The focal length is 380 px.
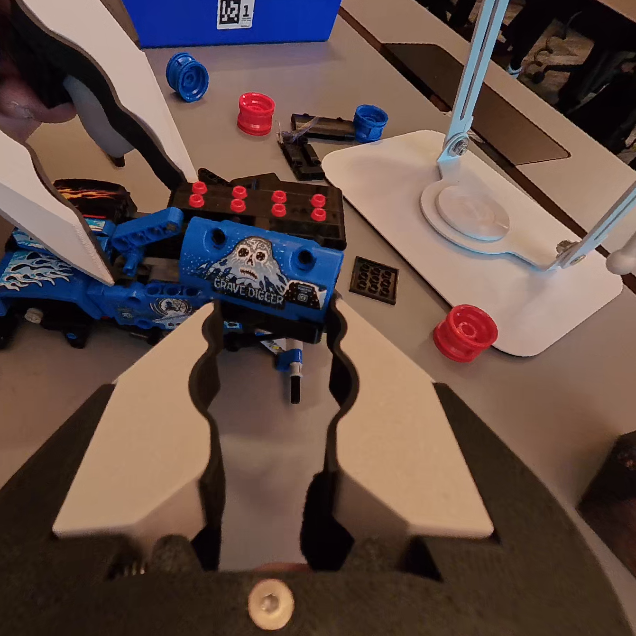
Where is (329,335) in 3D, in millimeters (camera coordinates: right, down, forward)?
(3, 7, 129)

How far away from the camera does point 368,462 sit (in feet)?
0.24

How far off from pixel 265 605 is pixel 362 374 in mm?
56

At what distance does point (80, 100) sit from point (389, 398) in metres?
0.18

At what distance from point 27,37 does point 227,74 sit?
28.9 cm

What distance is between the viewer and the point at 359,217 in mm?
309

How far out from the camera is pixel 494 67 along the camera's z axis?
56.8cm

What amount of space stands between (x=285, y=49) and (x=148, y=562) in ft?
1.71

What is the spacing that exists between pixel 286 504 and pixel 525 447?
0.462ft

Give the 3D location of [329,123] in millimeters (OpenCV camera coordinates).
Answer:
(7, -174, 361)

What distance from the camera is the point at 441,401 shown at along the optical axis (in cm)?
9.1

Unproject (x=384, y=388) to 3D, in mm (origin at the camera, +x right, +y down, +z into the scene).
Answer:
(15, 17, 93)

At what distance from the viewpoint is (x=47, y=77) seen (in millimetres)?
155

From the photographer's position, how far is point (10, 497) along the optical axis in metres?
0.06

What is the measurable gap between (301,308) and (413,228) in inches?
8.14

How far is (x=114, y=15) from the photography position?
142 millimetres

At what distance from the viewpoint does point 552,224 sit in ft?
1.19

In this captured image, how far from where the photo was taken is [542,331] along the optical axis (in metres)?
0.28
